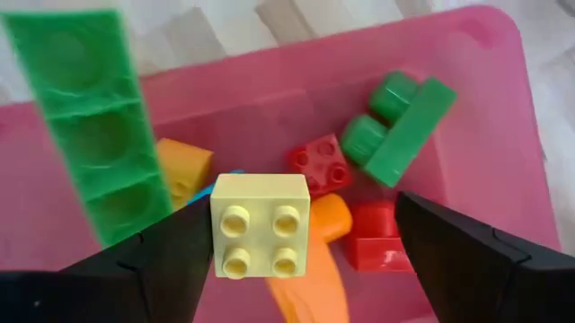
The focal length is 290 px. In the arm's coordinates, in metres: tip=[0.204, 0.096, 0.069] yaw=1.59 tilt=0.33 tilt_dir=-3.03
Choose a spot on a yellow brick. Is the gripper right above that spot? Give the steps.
Yellow brick: at (261, 225)
Going straight down, the gripper lands at: (313, 208)
Error right in the picture ≈ -0.018 m
Error up in the picture ≈ -0.005 m
Picture right, in the arm's axes = (cos(yaw), sin(yaw)) = (cos(1.59), sin(1.59)) = (-0.019, 1.000)
Picture up, in the arm's axes = (-sin(yaw), cos(yaw)) = (-1.000, -0.019)
Move = error right · picture right + error up · picture up = -0.018 · (-0.019, 1.000) + (-0.005) · (-1.000, -0.019) = (0.005, -0.018) m
Goal = tip + move = (0.204, 0.096) + (0.005, -0.018) = (0.209, 0.078) m
Length of the move = √(0.005² + (-0.018)²) = 0.019 m
Lined up (within 0.02 m)? 0.019 < 0.02, so yes
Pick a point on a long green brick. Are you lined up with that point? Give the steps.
Long green brick: at (91, 135)
Going straight down, the gripper lands at: (313, 208)
Error right in the picture ≈ -0.087 m
Error up in the picture ≈ 0.027 m
Picture right, in the arm's axes = (cos(yaw), sin(yaw)) = (cos(1.59), sin(1.59)) = (-0.019, 1.000)
Picture up, in the arm's axes = (-sin(yaw), cos(yaw)) = (-1.000, -0.019)
Move = error right · picture right + error up · picture up = -0.087 · (-0.019, 1.000) + 0.027 · (-1.000, -0.019) = (-0.025, -0.088) m
Goal = tip + move = (0.204, 0.096) + (-0.025, -0.088) = (0.179, 0.008) m
Length of the move = √((-0.025)² + (-0.088)²) = 0.091 m
Lined up (within 0.02 m)? 0.091 ≥ 0.02, so no
